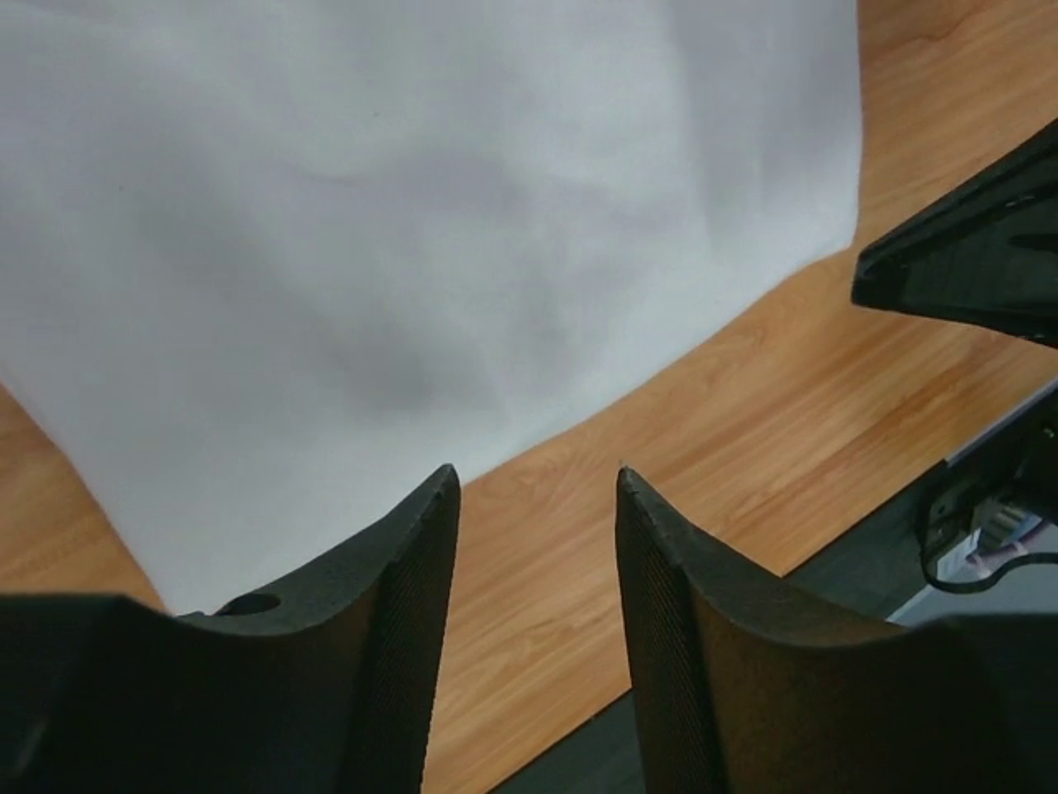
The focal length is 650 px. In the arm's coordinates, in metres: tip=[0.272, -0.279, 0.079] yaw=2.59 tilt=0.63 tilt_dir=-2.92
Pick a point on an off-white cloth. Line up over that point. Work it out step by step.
Off-white cloth: pixel (333, 248)
Where the gripper would land: (461, 410)
Error right in the picture: about -0.029 m
Error up in the picture: about 0.047 m
Picture right, in the arm's axes = (cos(yaw), sin(yaw)) = (cos(2.59), sin(2.59)) = (-0.852, 0.524)
Picture up, in the arm's axes = (-sin(yaw), cos(yaw)) = (-0.524, -0.852)
Move = error right * picture right + error up * picture up = -0.029 * (-0.852, 0.524) + 0.047 * (-0.524, -0.852) = (0.000, -0.055) m
Target = tip + move = (0.272, -0.279) + (0.000, -0.055) = (0.272, -0.334) m
Distance to move = sqrt(0.000^2 + (-0.055)^2) = 0.055 m
Already lined up (within 0.02 m)? 0.055 >= 0.02, so no
